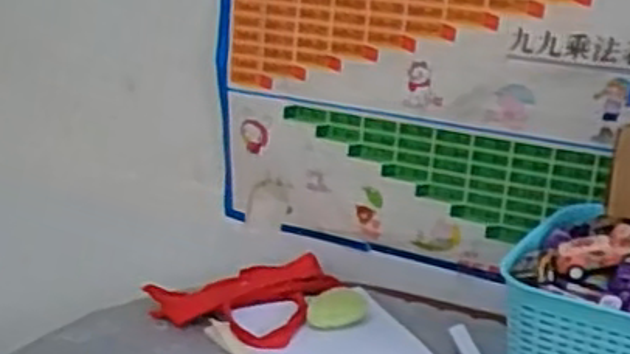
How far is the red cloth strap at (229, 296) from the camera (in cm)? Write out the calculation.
Endpoints: (153, 317), (337, 281)
Physical size ≈ 19.8 cm
Size in pixels = √((337 − 153)² + (317 − 281)²) = 187 px
Focal length ≈ 920 px
Distance = focal length × physical size / size in pixels = 920 × 19.8 / 187 = 97.4 cm
